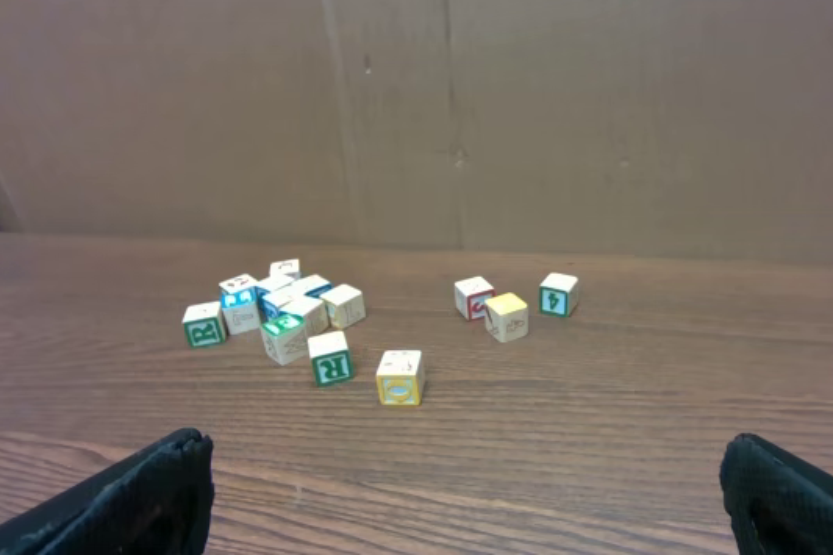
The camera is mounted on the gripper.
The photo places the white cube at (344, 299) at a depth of 19 in.
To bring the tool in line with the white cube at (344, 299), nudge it left.
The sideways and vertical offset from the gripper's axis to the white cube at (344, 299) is 5 in to the left and 6 in down.
